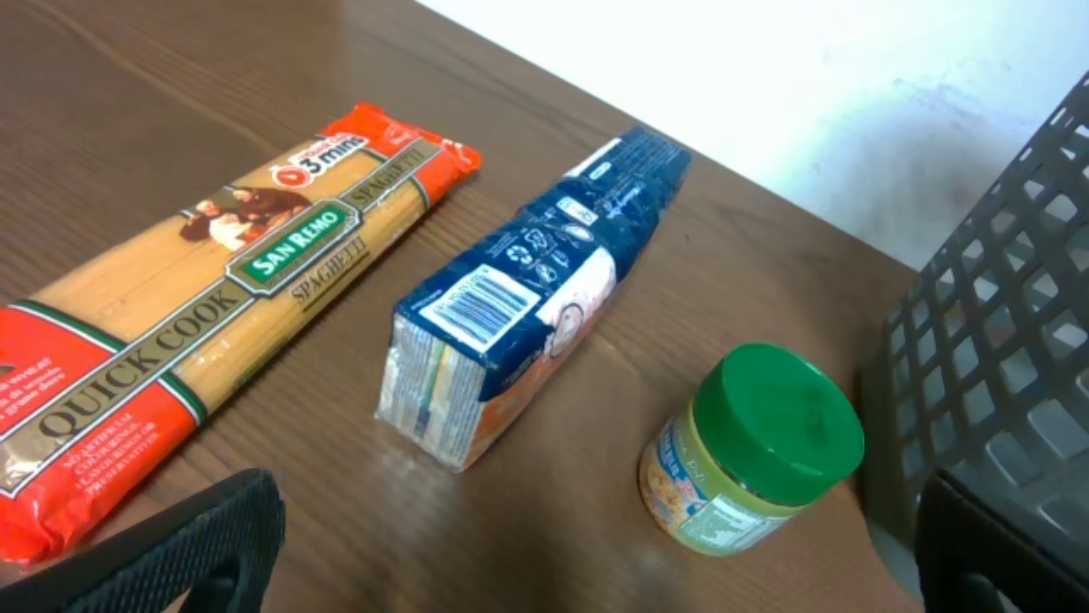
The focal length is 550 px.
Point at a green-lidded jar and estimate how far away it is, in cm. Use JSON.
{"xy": [746, 457], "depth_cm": 21.5}
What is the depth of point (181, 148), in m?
0.339
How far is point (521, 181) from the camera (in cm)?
43.9
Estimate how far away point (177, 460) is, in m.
0.216
